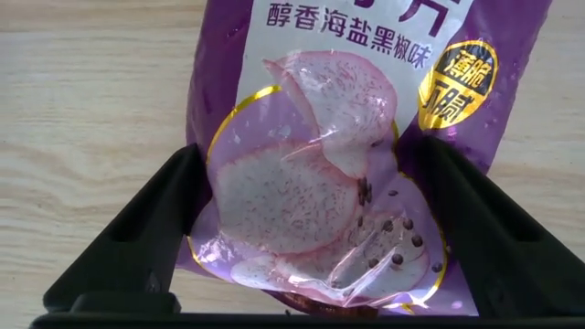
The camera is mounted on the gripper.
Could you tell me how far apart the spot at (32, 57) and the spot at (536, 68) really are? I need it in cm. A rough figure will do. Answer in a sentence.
The Euclidean distance from the spot at (32, 57) to the spot at (536, 68) measures 29 centimetres.

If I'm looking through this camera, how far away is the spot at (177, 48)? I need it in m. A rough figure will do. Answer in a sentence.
The z-distance from the camera to the spot at (177, 48) is 0.18 metres.

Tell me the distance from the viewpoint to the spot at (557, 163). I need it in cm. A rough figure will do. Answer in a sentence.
The camera sees the spot at (557, 163) at a depth of 16 centimetres.

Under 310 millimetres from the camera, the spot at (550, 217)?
Yes

